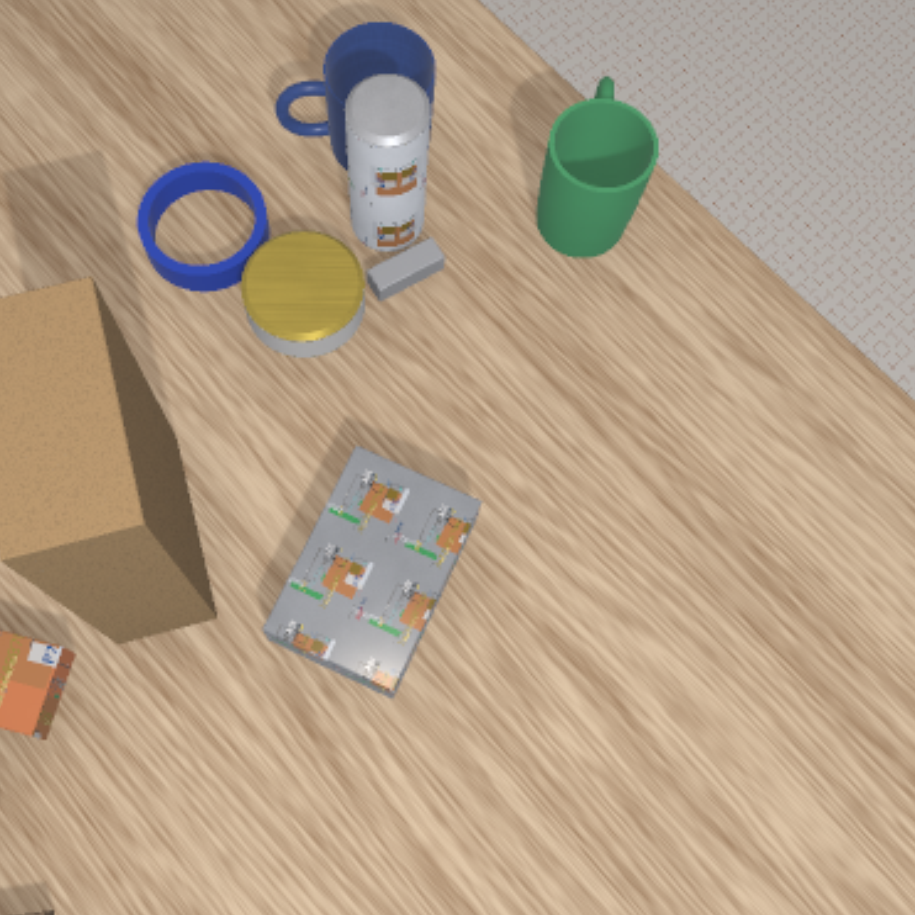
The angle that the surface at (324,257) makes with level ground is 0°.
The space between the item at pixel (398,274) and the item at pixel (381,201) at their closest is 0.9 cm.
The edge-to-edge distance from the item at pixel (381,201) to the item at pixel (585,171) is 7.9 cm.
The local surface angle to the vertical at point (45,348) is 90°.
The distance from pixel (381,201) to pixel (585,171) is 16.9 cm.
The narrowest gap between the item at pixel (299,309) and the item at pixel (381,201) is 2.0 cm.
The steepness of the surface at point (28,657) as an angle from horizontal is 0°.
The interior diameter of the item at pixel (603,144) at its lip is 6.5 cm.
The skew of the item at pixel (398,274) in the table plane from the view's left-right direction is 31°.
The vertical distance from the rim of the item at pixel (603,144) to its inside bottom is 8.6 cm.
